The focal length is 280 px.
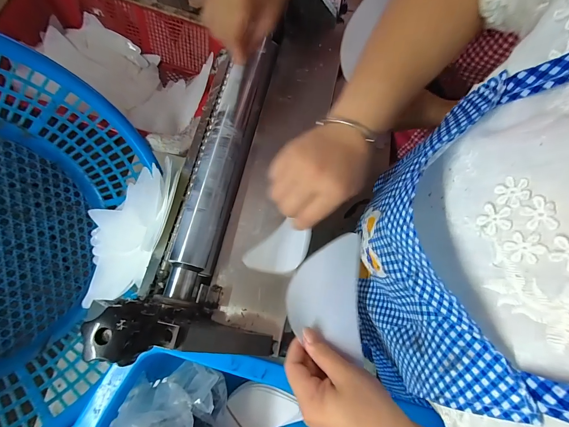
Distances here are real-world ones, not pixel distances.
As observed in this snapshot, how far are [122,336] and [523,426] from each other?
244 mm

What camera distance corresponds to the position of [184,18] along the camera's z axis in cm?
58.3

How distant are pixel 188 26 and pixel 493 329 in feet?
2.318

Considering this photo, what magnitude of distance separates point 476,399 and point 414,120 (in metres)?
0.330

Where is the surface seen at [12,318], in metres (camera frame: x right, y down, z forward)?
(-0.430, 0.166, 0.446)

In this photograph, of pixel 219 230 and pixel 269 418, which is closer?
pixel 219 230

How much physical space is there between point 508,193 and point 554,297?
5.9 cm

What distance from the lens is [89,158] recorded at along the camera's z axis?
0.509 metres

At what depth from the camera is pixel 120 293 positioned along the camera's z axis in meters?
0.512

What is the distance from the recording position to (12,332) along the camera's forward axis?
1.460ft

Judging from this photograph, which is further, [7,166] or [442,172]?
[7,166]

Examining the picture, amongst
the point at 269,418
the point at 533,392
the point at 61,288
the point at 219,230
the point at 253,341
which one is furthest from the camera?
the point at 61,288

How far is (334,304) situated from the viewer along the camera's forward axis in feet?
0.989

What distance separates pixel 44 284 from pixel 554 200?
649 millimetres

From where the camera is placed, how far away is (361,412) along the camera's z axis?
0.762 ft

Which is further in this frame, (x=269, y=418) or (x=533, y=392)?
(x=269, y=418)

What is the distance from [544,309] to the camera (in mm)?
150

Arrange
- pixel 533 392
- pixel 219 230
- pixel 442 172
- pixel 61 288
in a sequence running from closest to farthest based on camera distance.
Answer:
pixel 533 392, pixel 442 172, pixel 219 230, pixel 61 288

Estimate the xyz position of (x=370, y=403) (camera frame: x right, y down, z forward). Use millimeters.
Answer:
(71, 158, 237)

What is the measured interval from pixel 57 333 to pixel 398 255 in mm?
574

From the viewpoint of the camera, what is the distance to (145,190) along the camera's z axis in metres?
0.502

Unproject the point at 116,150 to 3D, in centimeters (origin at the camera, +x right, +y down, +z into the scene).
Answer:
(-29.5, -10.9, 49.5)

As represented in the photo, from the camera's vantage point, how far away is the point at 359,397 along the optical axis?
23.9cm
